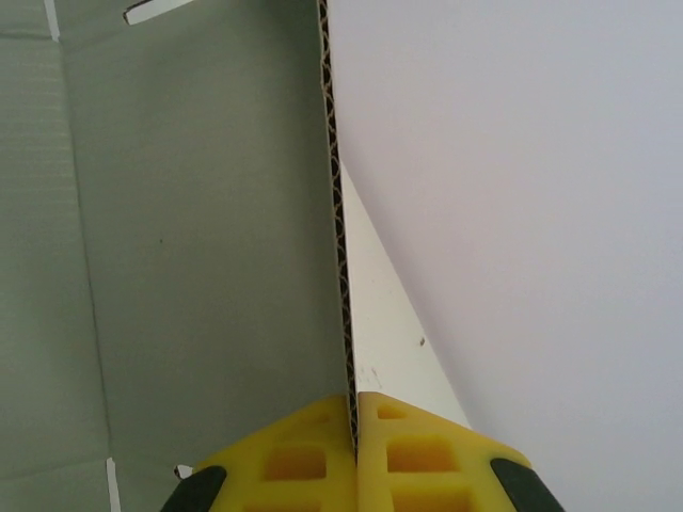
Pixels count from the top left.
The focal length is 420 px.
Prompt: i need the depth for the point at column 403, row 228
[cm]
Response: 45cm.

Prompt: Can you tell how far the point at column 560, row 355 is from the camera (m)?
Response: 0.40m.

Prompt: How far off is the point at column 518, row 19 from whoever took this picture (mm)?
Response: 348mm.

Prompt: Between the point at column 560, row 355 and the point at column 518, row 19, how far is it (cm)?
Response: 31cm.

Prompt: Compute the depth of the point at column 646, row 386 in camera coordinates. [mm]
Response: 374mm.

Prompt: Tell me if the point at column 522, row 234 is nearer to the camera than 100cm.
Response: Yes.

